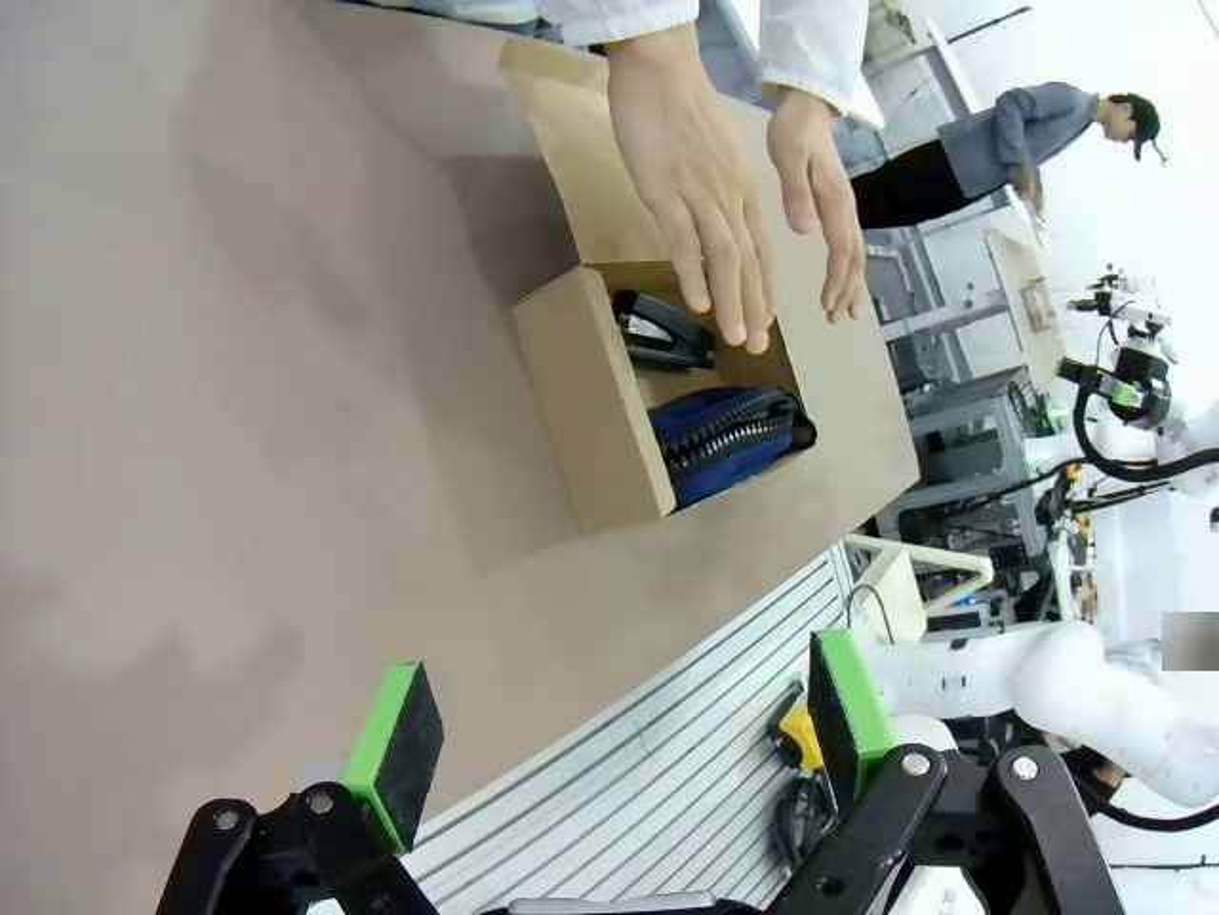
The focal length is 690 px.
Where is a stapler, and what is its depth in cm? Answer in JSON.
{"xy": [667, 342], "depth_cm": 60.8}
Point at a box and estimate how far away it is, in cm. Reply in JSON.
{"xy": [595, 399], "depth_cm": 47.3}
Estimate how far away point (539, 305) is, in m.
0.484
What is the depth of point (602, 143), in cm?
50.3
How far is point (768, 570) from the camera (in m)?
0.672
